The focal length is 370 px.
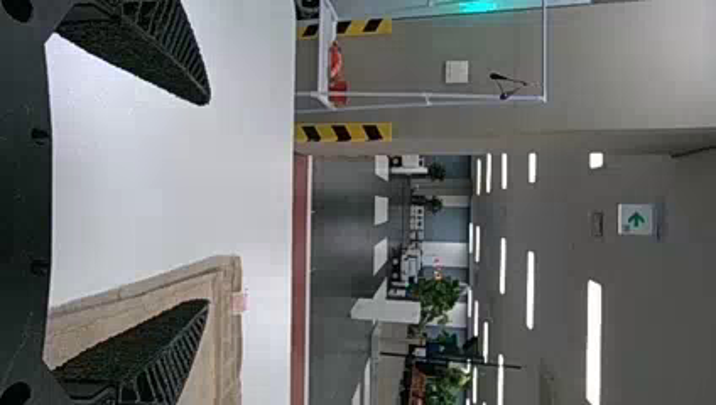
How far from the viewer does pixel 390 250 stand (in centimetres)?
911.6

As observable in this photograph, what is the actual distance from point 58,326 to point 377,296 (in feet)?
23.255

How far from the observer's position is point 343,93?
182.3 cm

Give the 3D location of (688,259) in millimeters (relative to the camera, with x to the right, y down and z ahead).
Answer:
(2162, 381, 2372)

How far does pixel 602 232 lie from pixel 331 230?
2.722 m

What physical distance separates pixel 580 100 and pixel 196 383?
2.165 m

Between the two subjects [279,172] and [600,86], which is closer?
[279,172]

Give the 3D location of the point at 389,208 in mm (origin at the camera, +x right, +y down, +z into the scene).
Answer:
(761, 182, 8978)

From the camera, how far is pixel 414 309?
194.48 inches

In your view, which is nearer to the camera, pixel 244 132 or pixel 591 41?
pixel 244 132

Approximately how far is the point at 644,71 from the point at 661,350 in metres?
2.046

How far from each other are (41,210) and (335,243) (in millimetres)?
4085

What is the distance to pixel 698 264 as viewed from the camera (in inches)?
89.80

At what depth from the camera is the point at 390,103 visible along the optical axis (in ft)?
6.893

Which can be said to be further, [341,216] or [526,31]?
[341,216]

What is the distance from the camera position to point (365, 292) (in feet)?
19.295

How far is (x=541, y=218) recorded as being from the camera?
5725 mm

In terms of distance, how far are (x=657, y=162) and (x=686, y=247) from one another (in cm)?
67.0

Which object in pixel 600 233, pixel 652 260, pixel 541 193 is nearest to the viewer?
pixel 652 260

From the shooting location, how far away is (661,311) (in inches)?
103.76

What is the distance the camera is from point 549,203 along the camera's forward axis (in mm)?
5295

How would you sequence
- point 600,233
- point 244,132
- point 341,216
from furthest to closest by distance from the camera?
point 341,216 > point 600,233 > point 244,132

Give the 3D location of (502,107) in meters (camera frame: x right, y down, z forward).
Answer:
(0.790, -0.515, 1.997)
